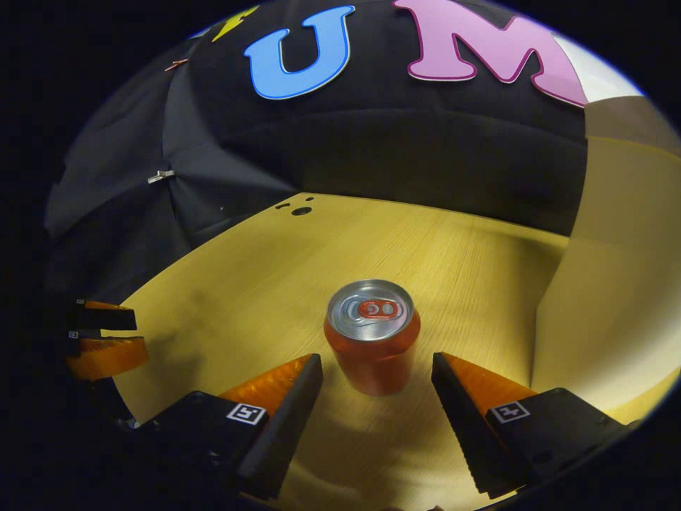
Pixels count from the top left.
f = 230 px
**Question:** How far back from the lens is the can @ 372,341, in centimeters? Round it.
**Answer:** 12 centimeters.

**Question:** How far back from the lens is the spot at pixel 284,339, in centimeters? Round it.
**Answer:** 27 centimeters.

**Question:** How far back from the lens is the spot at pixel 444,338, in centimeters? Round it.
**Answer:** 22 centimeters.

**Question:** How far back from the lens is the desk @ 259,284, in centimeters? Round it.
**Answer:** 37 centimeters.

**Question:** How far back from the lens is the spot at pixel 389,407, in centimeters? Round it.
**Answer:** 16 centimeters.

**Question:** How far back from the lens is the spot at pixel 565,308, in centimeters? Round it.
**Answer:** 12 centimeters.

